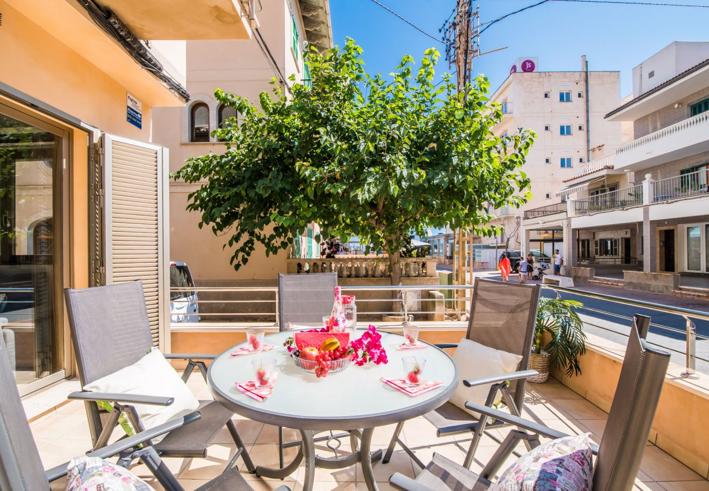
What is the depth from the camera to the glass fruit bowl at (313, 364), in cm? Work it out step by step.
Opposite edges: (294, 362), (351, 363)
True size across the view ≈ 27.4 cm
Apparent size = √((351 - 294)² + (363 - 362)²) = 57 px
Focal length ≈ 360 px
Depth = focal length · true size / apparent size = 360 · 27.4 / 57 = 173.1 cm
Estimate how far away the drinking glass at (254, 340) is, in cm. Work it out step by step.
Opposite edges: (255, 329), (255, 351)
True size across the view ≈ 13.0 cm
Apparent size = 351 - 329 = 22 px
Depth = focal length · true size / apparent size = 360 · 13.0 / 22 = 212.7 cm
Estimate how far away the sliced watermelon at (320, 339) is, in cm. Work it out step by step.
Opposite edges: (294, 340), (349, 340)
True size across the view ≈ 28.5 cm
Apparent size = 349 - 294 = 55 px
Depth = focal length · true size / apparent size = 360 · 28.5 / 55 = 186.5 cm
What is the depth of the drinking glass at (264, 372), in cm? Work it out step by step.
Opposite edges: (264, 357), (264, 387)
True size across the view ≈ 12.9 cm
Apparent size = 387 - 357 = 30 px
Depth = focal length · true size / apparent size = 360 · 12.9 / 30 = 154.8 cm
